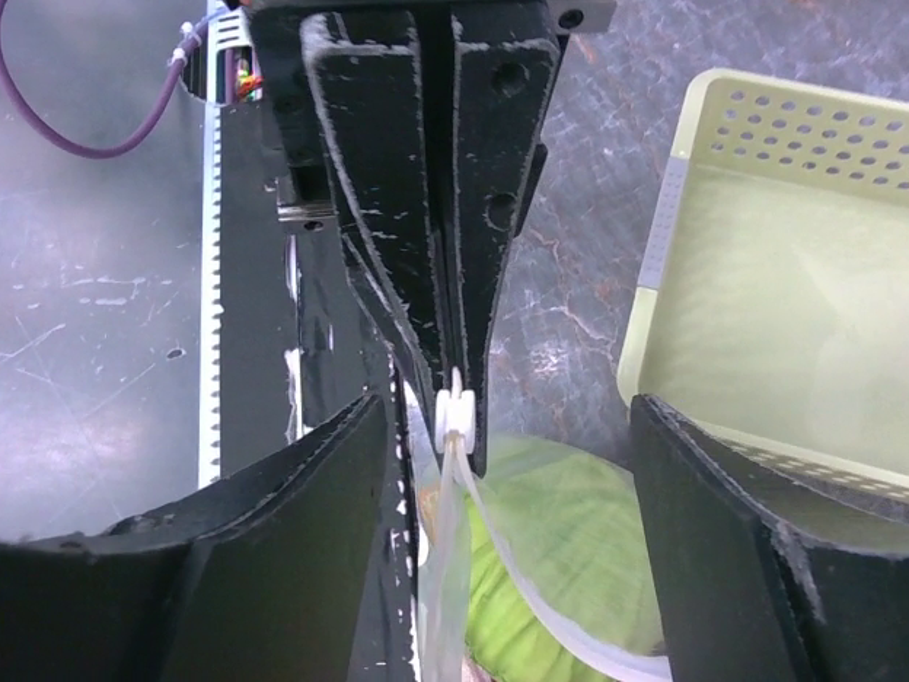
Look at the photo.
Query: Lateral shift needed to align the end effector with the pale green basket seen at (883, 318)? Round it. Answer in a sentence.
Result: The TCP must translate sideways to align with the pale green basket seen at (883, 318), by 23cm to the right.
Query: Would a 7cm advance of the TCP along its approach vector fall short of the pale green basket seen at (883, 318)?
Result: yes
